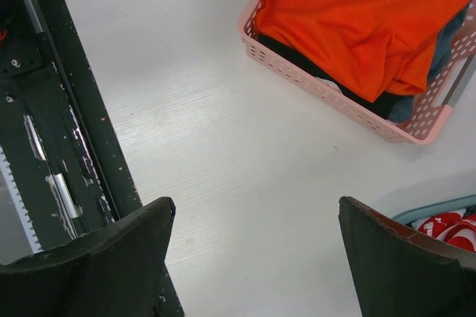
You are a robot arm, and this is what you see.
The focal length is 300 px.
Q: Relative to the large orange garment @ (367, 38), is the gripper on the right or the left in this photo? Format: JSON
A: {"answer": "left"}
Q: State whether the fingertips appear to the right or left of the pink basket @ (419, 130) in the image. Format: JSON
A: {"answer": "left"}
Q: Up or down: where is the pink basket @ (419, 130) in the image relative to the large orange garment @ (367, 38)? Format: JSON
A: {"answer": "down"}
